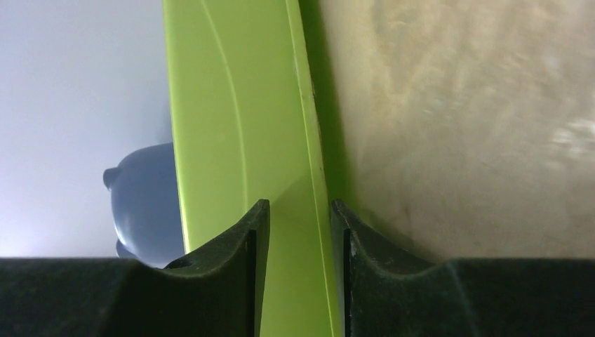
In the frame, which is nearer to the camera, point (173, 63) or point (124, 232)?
point (173, 63)

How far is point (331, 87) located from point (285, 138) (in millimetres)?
38

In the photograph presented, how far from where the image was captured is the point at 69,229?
785mm

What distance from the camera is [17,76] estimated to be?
1.396 feet

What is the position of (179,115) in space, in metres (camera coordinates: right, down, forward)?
(-0.068, -0.032, 0.167)

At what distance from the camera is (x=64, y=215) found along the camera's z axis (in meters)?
0.73

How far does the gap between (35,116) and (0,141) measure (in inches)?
3.86

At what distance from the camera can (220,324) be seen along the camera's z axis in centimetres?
6.5

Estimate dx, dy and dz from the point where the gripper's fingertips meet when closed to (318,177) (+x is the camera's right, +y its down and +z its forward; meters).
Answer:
(0.009, -0.013, 0.005)

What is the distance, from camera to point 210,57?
16.8 centimetres

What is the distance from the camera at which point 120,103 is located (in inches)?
19.51

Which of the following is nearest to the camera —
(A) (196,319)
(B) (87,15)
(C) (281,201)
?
(A) (196,319)

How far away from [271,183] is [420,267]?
9.7 cm

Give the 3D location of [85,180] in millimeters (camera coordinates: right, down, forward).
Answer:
(-466, 17, 642)

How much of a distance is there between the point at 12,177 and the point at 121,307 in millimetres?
784

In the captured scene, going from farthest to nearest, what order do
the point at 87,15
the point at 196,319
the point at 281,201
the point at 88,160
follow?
the point at 88,160 → the point at 87,15 → the point at 281,201 → the point at 196,319

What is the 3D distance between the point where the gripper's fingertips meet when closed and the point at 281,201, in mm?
11

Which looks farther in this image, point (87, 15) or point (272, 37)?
point (87, 15)

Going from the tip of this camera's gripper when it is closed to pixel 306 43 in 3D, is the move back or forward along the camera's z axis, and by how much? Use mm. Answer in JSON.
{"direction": "forward", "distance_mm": 35}

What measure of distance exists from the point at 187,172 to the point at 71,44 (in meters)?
0.39

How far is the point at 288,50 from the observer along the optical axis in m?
0.16

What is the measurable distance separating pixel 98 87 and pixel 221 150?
42.4 cm

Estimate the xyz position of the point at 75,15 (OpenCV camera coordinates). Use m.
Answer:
(-0.285, -0.197, 0.374)

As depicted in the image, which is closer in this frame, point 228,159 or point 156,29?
point 228,159

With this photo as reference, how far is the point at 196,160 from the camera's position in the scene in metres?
0.16

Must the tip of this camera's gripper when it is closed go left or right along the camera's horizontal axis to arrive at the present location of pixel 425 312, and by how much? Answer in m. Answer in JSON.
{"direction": "right", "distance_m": 0.019}

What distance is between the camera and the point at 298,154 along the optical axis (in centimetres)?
15.7
